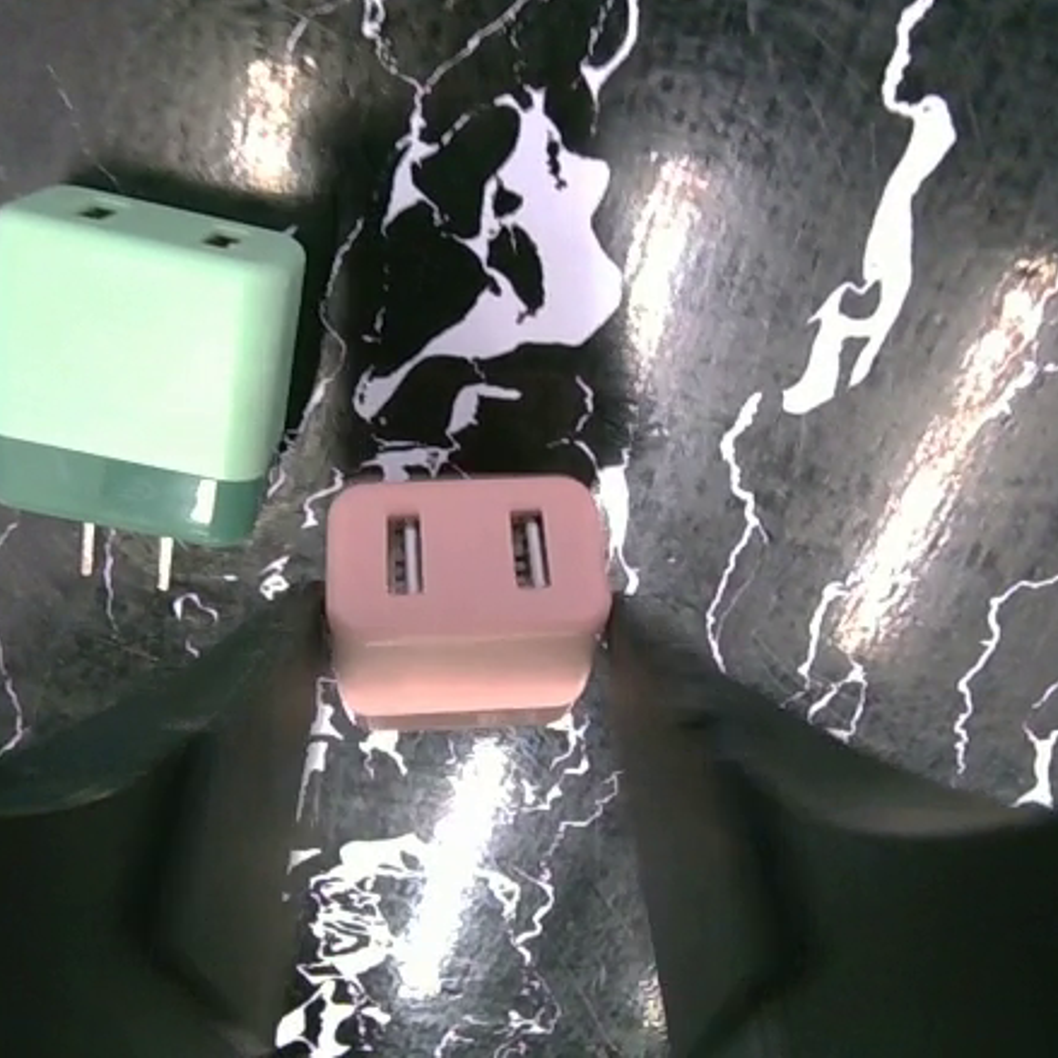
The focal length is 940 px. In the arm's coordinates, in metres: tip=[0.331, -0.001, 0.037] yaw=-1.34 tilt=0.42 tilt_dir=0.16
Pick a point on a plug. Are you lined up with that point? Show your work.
Plug: pixel (466, 586)
Spot straight below the gripper: (466, 610)
Error right in the image ~ -0.001 m
Error up in the image ~ 0.013 m
Image right, in the arm's axes = (cos(yaw), sin(yaw)) = (cos(-1.34), sin(-1.34)) = (0.229, -0.973)
Image up, in the arm's axes = (-sin(yaw), cos(yaw)) = (0.973, 0.229)
Move = error right * image right + error up * image up = -0.001 * (0.229, -0.973) + 0.013 * (0.973, 0.229) = (0.012, 0.004) m
Target = tip + move = (0.331, -0.001) + (0.012, 0.004) = (0.343, 0.003) m
Length of the move = sqrt(0.012**2 + 0.004**2) = 0.013 m
Lined up (within 0.02 m)? 0.013 < 0.02, so yes
